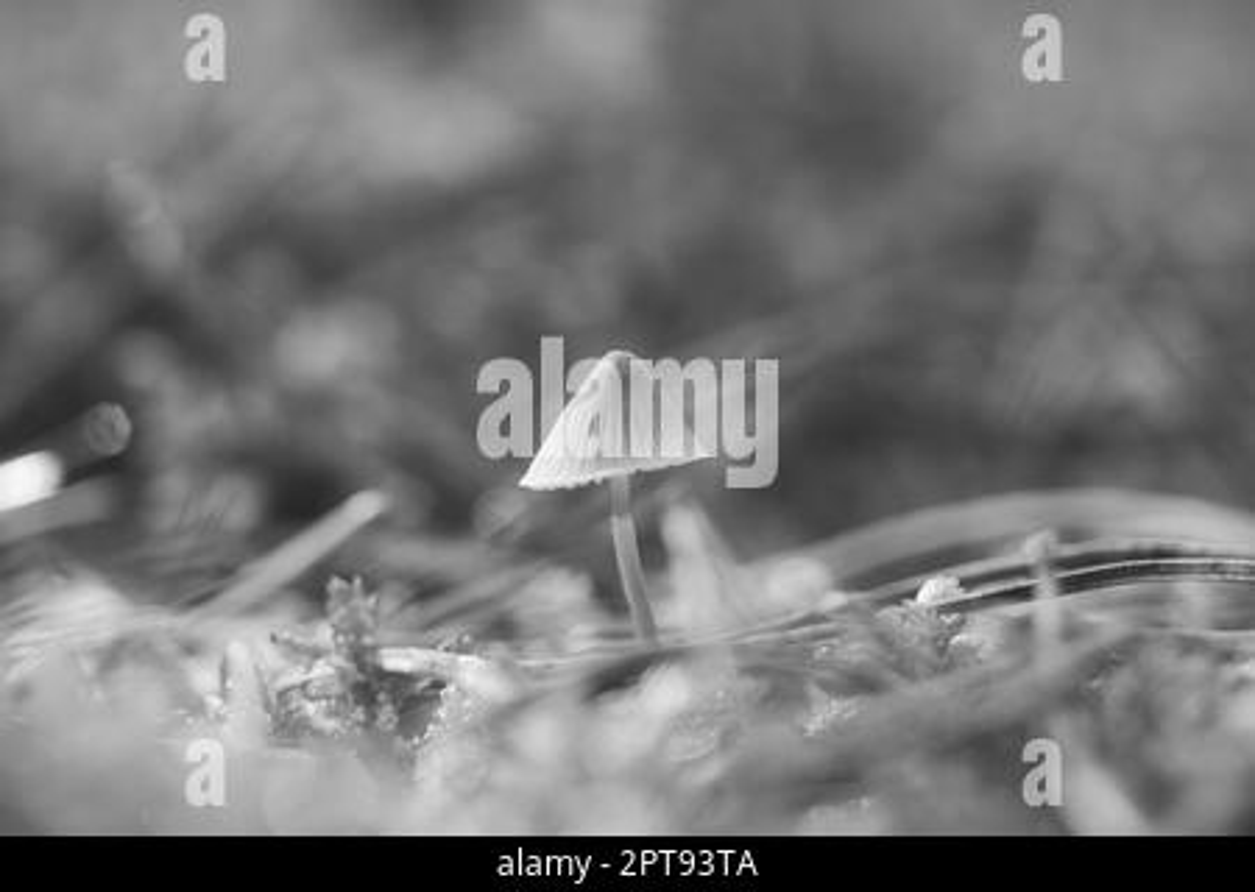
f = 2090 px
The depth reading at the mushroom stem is 22 centimeters.
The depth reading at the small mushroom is 21 centimeters.
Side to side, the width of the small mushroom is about 2 centimeters.
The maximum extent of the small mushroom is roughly 3 centimeters.
